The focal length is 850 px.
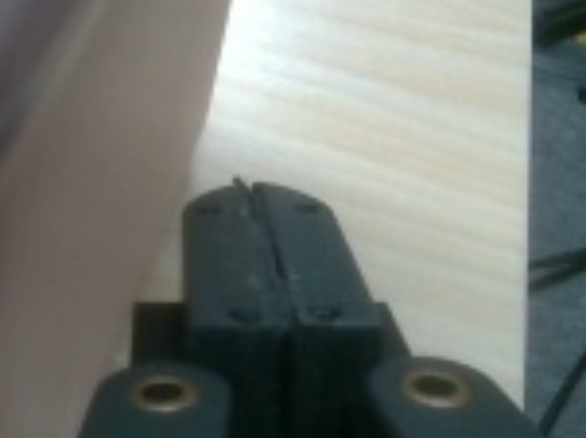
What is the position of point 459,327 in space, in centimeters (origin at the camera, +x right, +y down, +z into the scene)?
(3.9, 2.6, 20.9)

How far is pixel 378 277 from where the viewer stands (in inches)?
8.41

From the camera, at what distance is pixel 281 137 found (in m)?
0.237

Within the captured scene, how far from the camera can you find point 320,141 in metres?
0.238

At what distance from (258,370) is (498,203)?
0.549ft

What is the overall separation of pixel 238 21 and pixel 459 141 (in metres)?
0.076

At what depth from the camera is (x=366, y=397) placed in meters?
0.074

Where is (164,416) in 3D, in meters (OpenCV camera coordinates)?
(-0.010, 0.016, 0.067)

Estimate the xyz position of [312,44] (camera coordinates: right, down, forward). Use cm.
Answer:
(0.5, -5.4, 26.2)

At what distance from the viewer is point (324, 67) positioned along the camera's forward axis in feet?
0.840

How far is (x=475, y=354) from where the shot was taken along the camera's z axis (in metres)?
0.206

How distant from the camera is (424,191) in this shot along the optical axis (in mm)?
233

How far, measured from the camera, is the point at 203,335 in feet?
0.256

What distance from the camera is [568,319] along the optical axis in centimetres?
97.7

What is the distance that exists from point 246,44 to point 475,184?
0.078m

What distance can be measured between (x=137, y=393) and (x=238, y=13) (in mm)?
208
